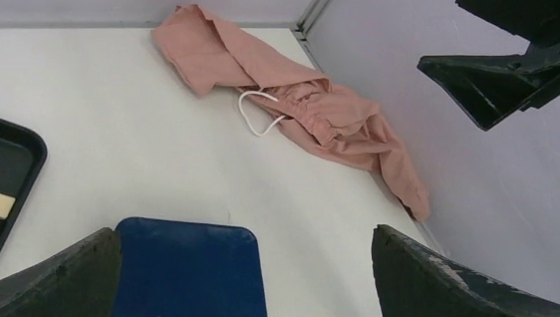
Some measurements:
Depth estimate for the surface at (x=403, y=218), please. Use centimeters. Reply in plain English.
Relative to the camera, the surface at (x=403, y=218) sits at a depth of 82.5 cm.

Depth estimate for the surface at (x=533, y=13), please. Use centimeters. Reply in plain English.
Relative to the camera, the surface at (x=533, y=13) sits at a depth of 39.2 cm.

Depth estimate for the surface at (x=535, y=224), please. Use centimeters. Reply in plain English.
Relative to the camera, the surface at (x=535, y=224) sits at a depth of 76.4 cm.

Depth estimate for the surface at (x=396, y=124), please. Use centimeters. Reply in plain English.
Relative to the camera, the surface at (x=396, y=124) sits at a depth of 93.5 cm.

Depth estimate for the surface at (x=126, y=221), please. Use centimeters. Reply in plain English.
Relative to the camera, the surface at (x=126, y=221) sits at a depth of 48.6 cm.

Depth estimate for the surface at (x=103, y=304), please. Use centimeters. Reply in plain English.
Relative to the camera, the surface at (x=103, y=304) sits at a depth of 12.3 cm.

